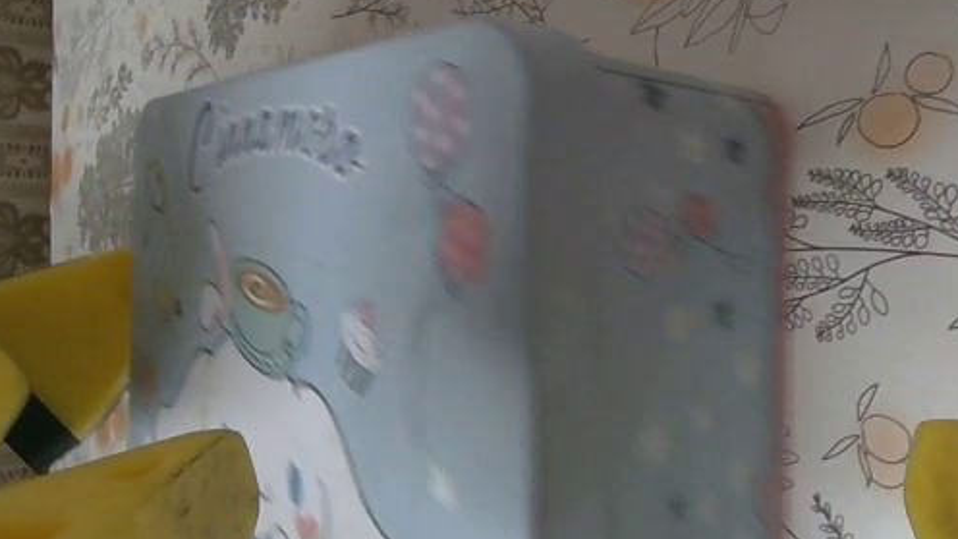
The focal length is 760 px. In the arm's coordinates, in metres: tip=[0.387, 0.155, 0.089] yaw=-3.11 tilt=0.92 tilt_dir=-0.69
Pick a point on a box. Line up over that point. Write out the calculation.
Box: pixel (460, 265)
Going straight down, the gripper lands at: (851, 382)
Error right in the picture ≈ -0.023 m
Error up in the picture ≈ 0.025 m
Picture right, in the arm's axes = (cos(yaw), sin(yaw)) = (cos(-3.11), sin(-3.11)) = (-1.000, -0.032)
Picture up, in the arm's axes = (-sin(yaw), cos(yaw)) = (0.032, -1.000)
Move = error right × picture right + error up × picture up = -0.023 × (-1.000, -0.032) + 0.025 × (0.032, -1.000) = (0.024, -0.024) m
New position = tip + move = (0.387, 0.155) + (0.024, -0.024) = (0.411, 0.131) m
Distance to move = √(0.024² + (-0.024)²) = 0.034 m
Lined up before the move (within 0.02 m)? 0.034 ≥ 0.02, so no
